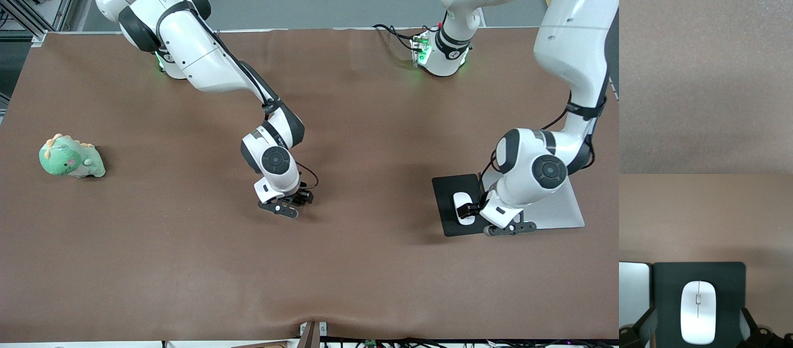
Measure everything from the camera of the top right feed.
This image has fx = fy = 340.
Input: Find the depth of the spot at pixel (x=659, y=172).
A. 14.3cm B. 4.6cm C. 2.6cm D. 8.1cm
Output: A.
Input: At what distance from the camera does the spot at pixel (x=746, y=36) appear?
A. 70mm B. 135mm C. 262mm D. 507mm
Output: B.
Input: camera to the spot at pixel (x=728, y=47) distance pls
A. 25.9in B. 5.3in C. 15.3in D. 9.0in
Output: B.
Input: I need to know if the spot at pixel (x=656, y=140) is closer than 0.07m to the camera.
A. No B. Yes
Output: A.
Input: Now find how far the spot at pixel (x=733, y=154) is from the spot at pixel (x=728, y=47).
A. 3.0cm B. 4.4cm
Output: B.
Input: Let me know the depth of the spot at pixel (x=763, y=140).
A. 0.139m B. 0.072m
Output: A.
